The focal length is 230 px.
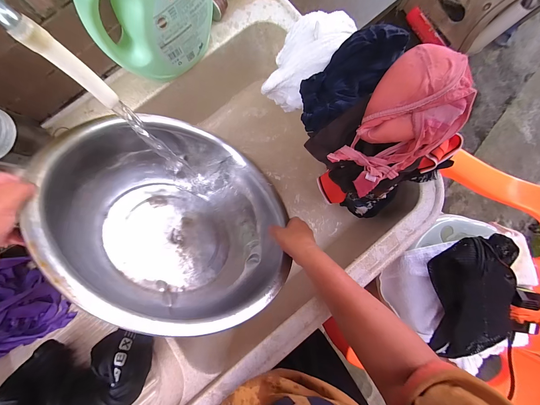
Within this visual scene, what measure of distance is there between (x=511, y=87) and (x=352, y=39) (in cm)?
126.0

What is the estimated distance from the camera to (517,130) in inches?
46.46

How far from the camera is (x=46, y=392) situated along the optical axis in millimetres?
389

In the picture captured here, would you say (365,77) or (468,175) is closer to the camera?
(365,77)

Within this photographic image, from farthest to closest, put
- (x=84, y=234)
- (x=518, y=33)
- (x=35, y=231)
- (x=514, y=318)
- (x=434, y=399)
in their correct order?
(x=518, y=33) → (x=514, y=318) → (x=84, y=234) → (x=35, y=231) → (x=434, y=399)

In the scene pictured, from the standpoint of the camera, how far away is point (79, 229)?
34.6 cm

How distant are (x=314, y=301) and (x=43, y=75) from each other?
58.3 centimetres

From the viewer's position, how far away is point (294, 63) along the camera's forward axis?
0.404 m

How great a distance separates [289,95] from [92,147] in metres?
0.349

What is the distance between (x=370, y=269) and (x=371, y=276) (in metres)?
0.012

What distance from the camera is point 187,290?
1.358 ft

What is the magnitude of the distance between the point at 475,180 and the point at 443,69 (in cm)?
45.9

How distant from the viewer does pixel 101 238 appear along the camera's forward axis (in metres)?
0.385

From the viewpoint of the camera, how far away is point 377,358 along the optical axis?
28.6 centimetres

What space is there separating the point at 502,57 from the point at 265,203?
1.496 metres

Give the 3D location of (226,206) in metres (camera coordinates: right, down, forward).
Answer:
(-0.106, 0.010, 0.567)

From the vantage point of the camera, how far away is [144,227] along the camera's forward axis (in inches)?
17.66

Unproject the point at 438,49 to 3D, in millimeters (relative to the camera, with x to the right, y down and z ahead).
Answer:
(213, -195, 295)

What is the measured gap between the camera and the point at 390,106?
1.018 ft

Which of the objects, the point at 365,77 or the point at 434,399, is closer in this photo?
the point at 434,399

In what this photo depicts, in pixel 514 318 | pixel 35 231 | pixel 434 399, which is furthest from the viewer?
pixel 514 318

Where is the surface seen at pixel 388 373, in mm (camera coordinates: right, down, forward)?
(140, 202, 274)

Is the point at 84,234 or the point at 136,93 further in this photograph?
the point at 136,93
